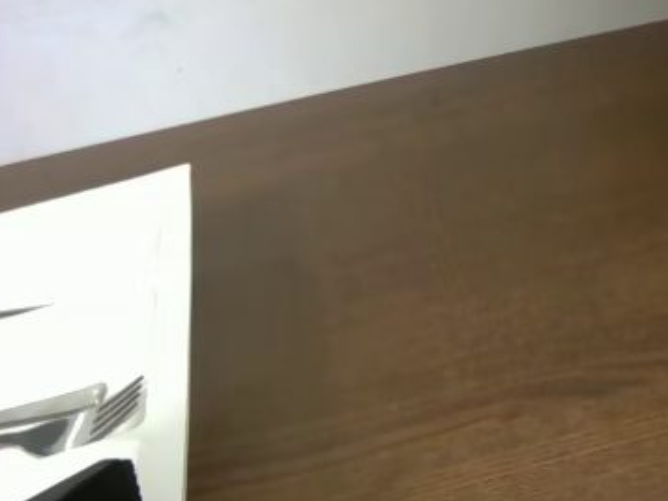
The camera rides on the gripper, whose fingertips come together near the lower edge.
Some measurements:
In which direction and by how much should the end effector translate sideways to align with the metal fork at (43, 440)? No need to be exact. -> Looks like 7 inches left.
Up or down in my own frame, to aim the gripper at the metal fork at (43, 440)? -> Go down.
